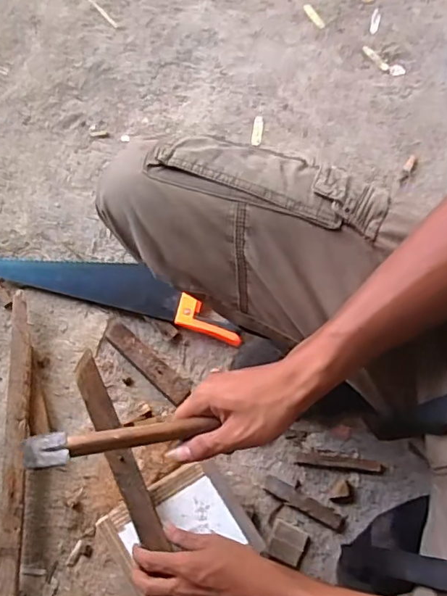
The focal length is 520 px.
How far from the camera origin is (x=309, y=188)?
497mm

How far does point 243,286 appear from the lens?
20.59 inches

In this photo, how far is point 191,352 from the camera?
78.3 centimetres

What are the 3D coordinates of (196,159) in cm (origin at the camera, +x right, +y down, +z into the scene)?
(-3.4, -12.7, 50.3)

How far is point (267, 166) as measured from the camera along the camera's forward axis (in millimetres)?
512

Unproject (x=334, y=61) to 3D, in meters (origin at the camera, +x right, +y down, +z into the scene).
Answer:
(0.170, -0.405, 0.998)

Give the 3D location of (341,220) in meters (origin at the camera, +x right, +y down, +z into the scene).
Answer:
(0.092, -0.064, 0.488)

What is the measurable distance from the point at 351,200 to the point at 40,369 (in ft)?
1.548

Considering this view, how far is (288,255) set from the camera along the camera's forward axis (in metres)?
0.506

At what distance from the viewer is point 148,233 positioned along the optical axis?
1.674 feet

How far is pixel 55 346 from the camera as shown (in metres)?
0.737

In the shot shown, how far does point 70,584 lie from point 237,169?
543 millimetres

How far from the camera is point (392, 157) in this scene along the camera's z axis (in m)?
0.946

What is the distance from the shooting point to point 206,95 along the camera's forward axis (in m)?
0.946
